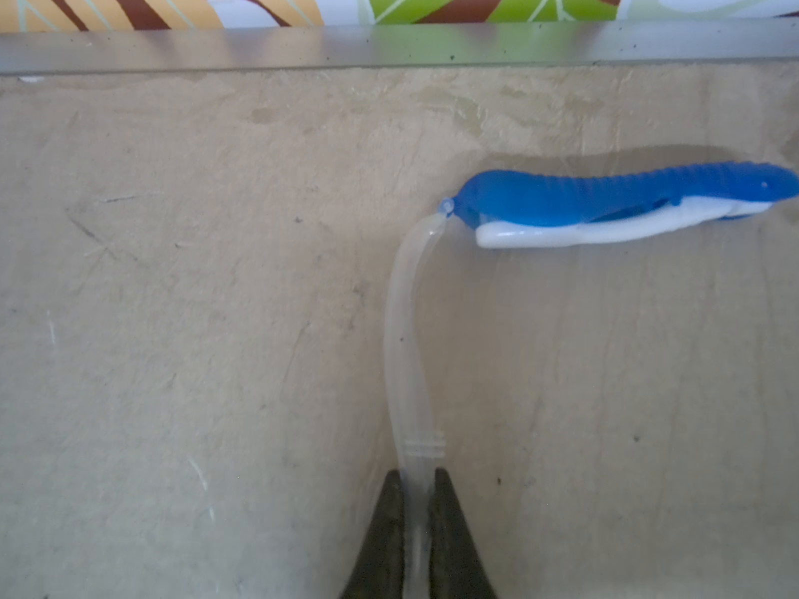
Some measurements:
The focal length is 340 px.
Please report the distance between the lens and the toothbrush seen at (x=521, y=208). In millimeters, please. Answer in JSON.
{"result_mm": 97}

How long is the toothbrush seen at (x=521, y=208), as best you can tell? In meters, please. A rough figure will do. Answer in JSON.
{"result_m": 0.11}

